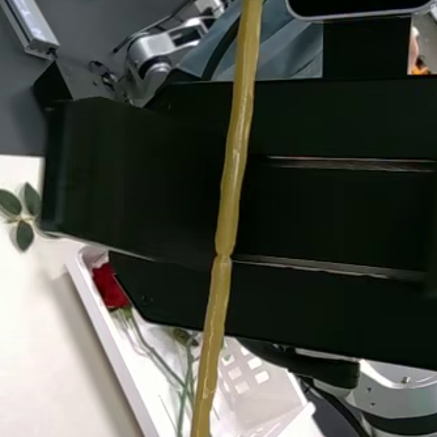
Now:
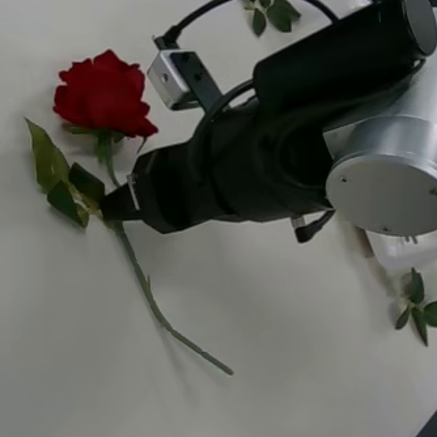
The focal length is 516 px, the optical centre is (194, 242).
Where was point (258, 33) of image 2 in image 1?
[23, 248]
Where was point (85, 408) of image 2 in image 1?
out of view
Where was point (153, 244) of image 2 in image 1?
out of view
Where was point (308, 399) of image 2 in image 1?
out of view
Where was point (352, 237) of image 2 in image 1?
out of view
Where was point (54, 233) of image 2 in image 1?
out of view
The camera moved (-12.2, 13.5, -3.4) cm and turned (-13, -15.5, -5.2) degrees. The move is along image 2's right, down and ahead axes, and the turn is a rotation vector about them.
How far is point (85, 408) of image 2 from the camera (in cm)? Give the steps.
Same point in image 1: out of view, so can't triangulate
Depth ≈ 38.5 cm
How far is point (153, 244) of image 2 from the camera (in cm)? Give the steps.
Same point in image 1: out of view, so can't triangulate
Depth ≈ 48.0 cm
